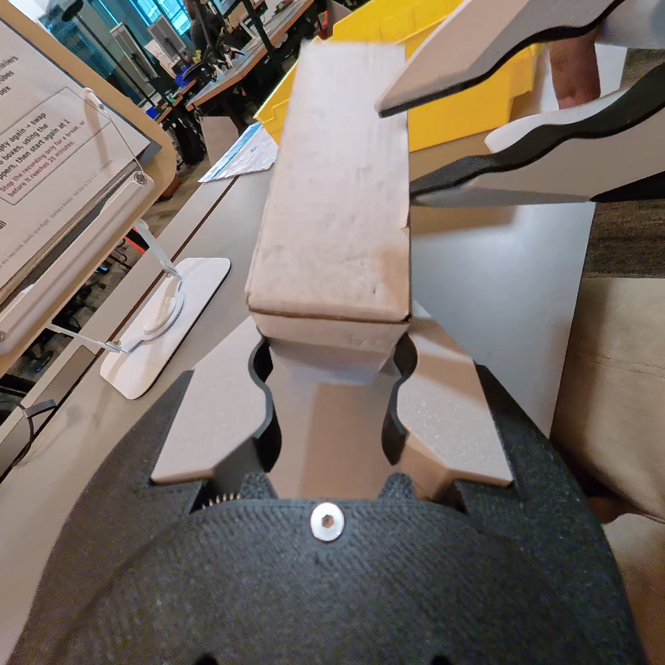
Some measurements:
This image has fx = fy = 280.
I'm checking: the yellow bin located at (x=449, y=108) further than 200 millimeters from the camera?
Yes

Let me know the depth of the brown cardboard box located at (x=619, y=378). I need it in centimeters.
21.1 centimeters

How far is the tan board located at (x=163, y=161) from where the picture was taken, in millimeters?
316 millimeters

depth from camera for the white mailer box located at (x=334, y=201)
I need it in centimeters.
9.5 centimeters

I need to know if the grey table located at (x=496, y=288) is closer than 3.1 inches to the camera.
No

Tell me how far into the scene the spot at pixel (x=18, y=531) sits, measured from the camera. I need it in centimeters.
31.8 centimeters

